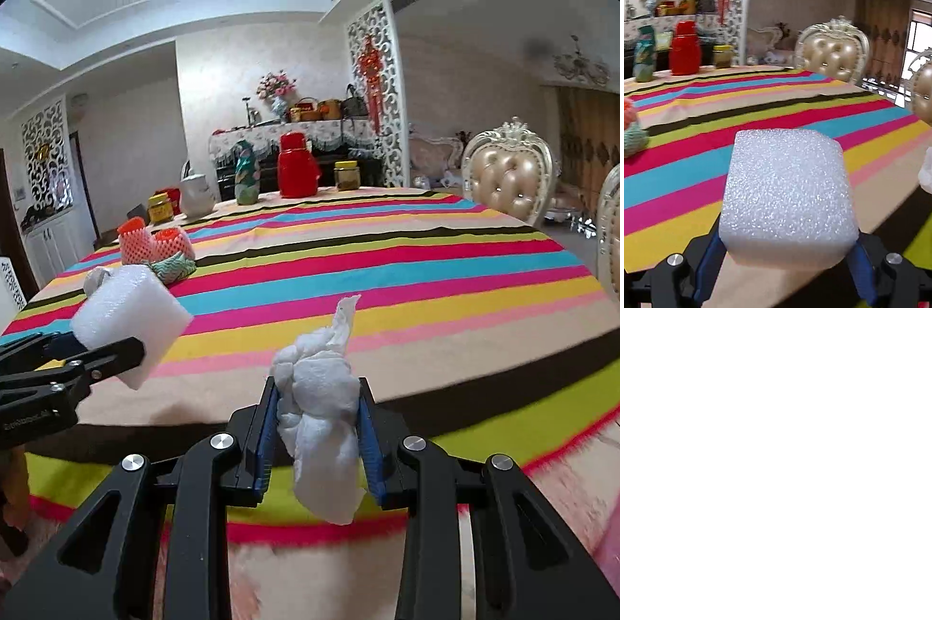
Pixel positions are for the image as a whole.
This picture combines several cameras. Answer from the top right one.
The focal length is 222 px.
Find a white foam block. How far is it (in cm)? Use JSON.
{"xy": [788, 191], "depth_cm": 9.6}
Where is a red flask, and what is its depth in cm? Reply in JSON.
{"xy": [684, 47], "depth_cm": 74.6}
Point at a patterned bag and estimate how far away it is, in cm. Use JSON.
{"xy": [644, 57], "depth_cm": 66.2}
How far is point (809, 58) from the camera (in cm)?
137.2
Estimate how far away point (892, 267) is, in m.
0.068
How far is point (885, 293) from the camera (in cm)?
6.0
